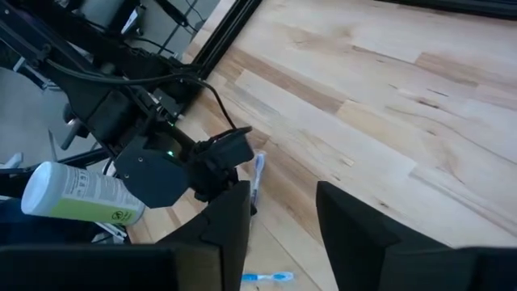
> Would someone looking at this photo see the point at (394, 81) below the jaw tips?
No.
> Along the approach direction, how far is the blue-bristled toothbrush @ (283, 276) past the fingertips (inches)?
Approx. 7.9 in.
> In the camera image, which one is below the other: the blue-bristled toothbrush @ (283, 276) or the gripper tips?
The blue-bristled toothbrush @ (283, 276).
